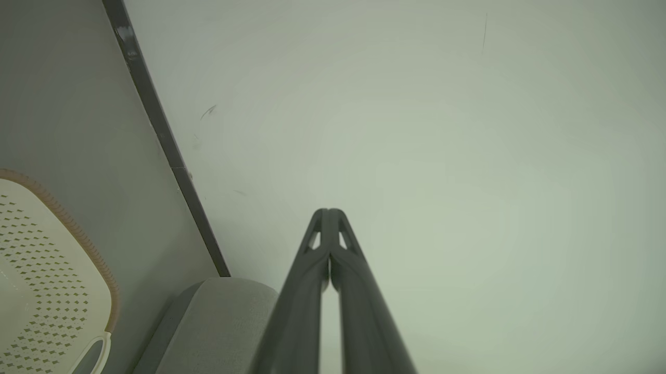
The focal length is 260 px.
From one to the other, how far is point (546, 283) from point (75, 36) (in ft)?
4.256

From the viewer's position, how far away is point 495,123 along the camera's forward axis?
19.67 inches

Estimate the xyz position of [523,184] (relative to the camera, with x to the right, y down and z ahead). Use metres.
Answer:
(0.423, -0.030, 0.549)

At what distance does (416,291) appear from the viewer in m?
0.752

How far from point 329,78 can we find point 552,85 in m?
0.423

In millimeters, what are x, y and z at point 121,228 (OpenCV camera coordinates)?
(-521, 75, 604)

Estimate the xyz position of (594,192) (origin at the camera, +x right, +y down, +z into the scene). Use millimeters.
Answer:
(578, -12, 529)

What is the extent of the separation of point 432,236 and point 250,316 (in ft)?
1.737

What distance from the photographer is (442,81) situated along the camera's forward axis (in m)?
0.481

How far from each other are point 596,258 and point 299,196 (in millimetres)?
781

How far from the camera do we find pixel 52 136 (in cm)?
45.7

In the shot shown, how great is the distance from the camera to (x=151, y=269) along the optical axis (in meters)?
0.670

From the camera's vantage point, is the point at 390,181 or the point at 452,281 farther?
the point at 452,281

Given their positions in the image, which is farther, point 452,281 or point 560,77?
point 452,281

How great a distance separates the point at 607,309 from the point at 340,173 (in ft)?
2.941

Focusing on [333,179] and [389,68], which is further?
[333,179]

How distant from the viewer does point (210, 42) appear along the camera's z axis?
0.541 m

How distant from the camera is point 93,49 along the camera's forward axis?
547mm

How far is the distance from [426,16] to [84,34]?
724 millimetres

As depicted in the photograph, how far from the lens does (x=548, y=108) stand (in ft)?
1.535

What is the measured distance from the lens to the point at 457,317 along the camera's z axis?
2.579 ft

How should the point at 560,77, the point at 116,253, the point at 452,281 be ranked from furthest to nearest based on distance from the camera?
the point at 452,281
the point at 116,253
the point at 560,77

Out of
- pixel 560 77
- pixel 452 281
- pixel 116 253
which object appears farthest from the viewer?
pixel 452 281
